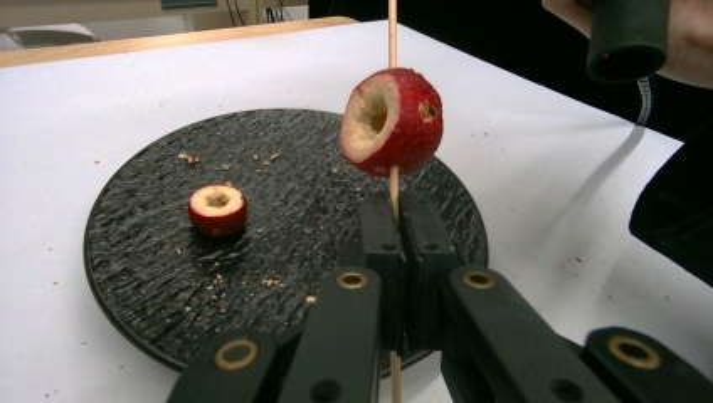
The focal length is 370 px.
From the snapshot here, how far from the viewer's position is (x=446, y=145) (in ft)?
1.058

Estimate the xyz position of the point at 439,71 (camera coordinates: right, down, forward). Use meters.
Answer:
(0.104, -0.165, 0.459)

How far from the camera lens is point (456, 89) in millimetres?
420

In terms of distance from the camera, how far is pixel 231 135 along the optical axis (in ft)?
0.831

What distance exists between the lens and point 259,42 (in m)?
0.443

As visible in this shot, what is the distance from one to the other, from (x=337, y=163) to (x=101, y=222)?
142mm

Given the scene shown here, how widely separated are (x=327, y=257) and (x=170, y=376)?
0.087 m

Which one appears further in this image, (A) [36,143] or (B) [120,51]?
(B) [120,51]

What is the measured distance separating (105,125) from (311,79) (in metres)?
0.193

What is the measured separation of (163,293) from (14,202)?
0.411ft

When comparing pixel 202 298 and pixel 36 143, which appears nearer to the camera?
pixel 202 298

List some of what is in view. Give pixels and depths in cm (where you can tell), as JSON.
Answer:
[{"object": "thin wooden skewer", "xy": [390, 34]}, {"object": "round black plate", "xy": [153, 277], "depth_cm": 16.2}, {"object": "cored red fruit", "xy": [390, 123]}]

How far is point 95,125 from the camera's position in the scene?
26.8 centimetres

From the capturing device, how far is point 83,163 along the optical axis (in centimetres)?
23.6

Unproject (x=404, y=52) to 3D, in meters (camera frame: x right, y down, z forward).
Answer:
(0.064, -0.201, 0.491)

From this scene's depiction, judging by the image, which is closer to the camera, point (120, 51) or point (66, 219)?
point (66, 219)

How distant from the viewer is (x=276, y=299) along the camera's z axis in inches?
6.67

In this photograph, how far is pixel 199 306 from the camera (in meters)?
0.156
